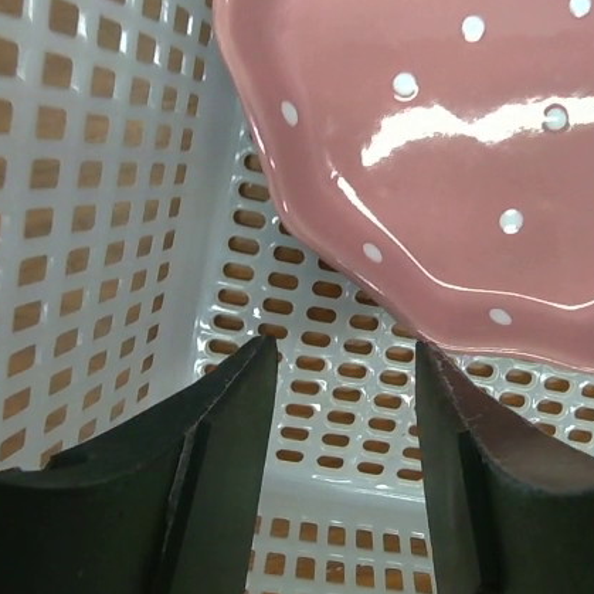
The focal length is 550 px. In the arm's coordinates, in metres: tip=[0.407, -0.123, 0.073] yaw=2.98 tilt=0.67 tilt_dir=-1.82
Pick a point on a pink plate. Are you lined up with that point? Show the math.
Pink plate: pixel (540, 125)
Going straight down, the gripper lands at: (340, 305)
Offset right in the image ≈ 0.057 m
Offset up in the image ≈ 0.061 m
Image right, in the arm's axes = (cos(yaw), sin(yaw)) = (cos(2.98), sin(2.98)) = (-0.987, 0.161)
Image up, in the arm's axes = (-sin(yaw), cos(yaw)) = (-0.161, -0.987)
Move = offset right × image right + offset up × image up = 0.057 × (-0.987, 0.161) + 0.061 × (-0.161, -0.987) = (-0.066, -0.051) m
Goal = tip + move = (0.407, -0.123) + (-0.066, -0.051) = (0.341, -0.174) m
Distance to move = √((-0.066)² + (-0.051)²) = 0.083 m
Lined up (within 0.02 m)? 0.083 ≥ 0.02, so no
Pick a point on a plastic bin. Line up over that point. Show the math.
Plastic bin: pixel (102, 248)
Going straight down, the gripper lands at: (340, 305)
Offset right in the image ≈ -0.061 m
Offset up in the image ≈ 0.028 m
Image right, in the arm's axes = (cos(yaw), sin(yaw)) = (cos(2.98), sin(2.98)) = (-0.987, 0.161)
Image up, in the arm's axes = (-sin(yaw), cos(yaw)) = (-0.161, -0.987)
Move = offset right × image right + offset up × image up = -0.061 × (-0.987, 0.161) + 0.028 × (-0.161, -0.987) = (0.056, -0.037) m
Goal = tip + move = (0.407, -0.123) + (0.056, -0.037) = (0.463, -0.160) m
Distance to move = √(0.056² + (-0.037)²) = 0.067 m
Lined up before moving (within 0.02 m)? 0.067 ≥ 0.02, so no
